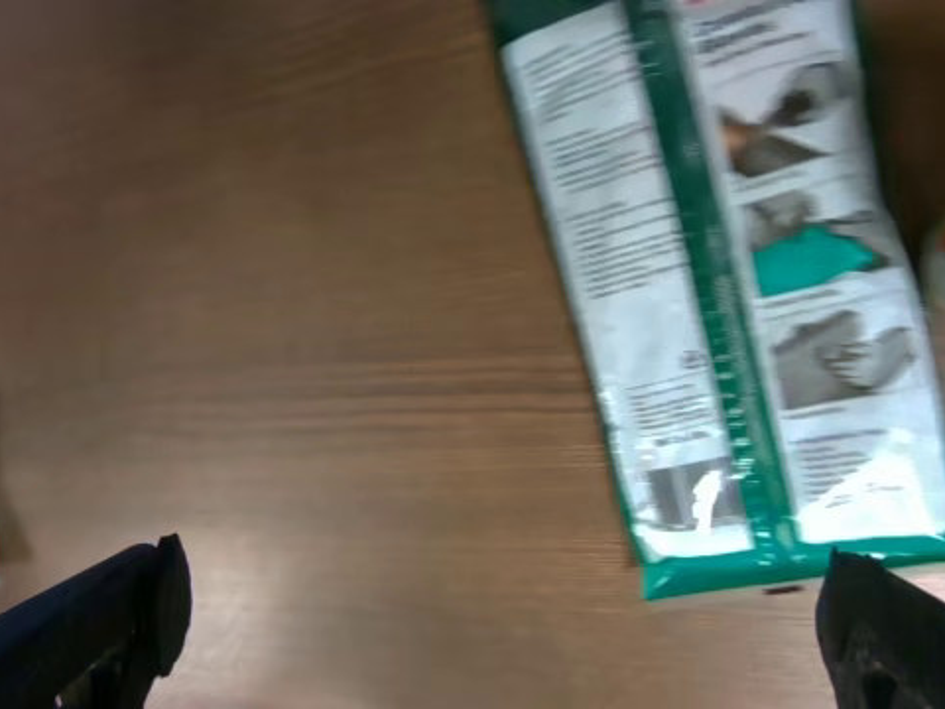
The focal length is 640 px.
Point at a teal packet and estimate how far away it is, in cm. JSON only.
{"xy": [688, 99], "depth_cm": 26.5}
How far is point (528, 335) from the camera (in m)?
0.310
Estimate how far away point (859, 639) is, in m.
0.085
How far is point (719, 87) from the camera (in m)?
0.260
